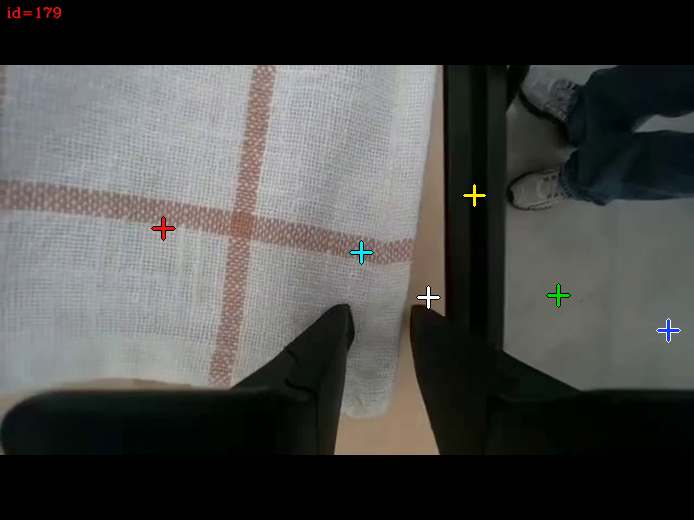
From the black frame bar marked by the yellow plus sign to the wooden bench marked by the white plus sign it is three centimetres.
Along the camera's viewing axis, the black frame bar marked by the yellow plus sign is eleven centimetres out.
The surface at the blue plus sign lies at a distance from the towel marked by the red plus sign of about one hundred forty centimetres.
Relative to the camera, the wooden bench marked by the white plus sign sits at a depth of eleven centimetres.
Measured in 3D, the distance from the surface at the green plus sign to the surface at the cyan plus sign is one hundred six centimetres.
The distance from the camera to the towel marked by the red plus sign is ten centimetres.
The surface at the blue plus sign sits one hundred four centimetres from the camera.
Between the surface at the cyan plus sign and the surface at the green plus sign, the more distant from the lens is the surface at the green plus sign.
